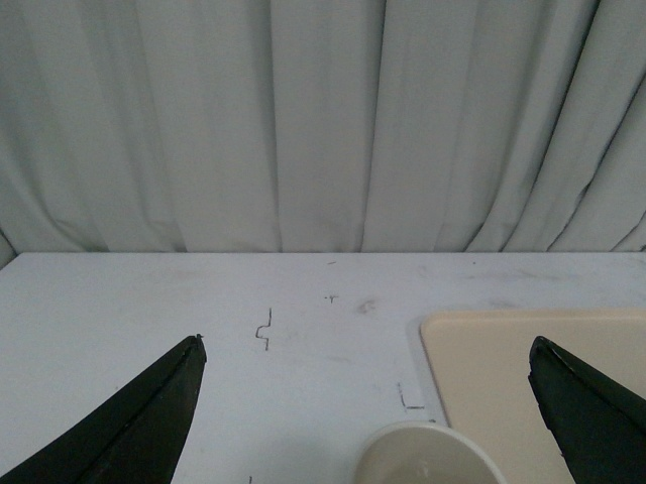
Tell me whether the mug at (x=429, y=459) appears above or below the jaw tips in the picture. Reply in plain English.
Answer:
In the picture, the mug at (x=429, y=459) is below the jaw tips.
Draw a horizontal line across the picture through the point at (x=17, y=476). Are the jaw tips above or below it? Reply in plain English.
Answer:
In the picture, the jaw tips are above the point at (x=17, y=476).
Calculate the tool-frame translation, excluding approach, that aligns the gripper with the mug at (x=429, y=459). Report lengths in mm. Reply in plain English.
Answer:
Approximately 65 millimetres right and 196 millimetres down.
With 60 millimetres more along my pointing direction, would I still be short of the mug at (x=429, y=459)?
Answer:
yep
